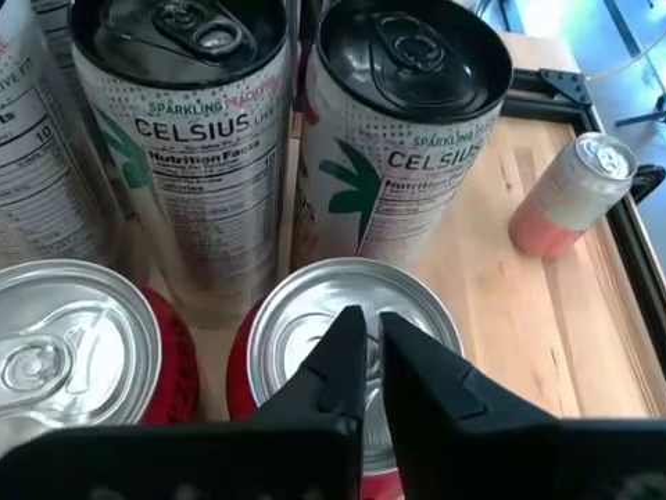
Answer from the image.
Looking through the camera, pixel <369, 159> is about 119 mm away.
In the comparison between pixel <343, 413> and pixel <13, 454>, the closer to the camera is pixel <13, 454>.
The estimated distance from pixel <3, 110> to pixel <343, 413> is 120 mm.
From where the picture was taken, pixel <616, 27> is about 2371 mm away.
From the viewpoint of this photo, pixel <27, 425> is 94 mm away.
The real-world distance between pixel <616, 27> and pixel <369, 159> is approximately 2959 mm.
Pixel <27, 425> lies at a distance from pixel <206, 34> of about 99 mm.
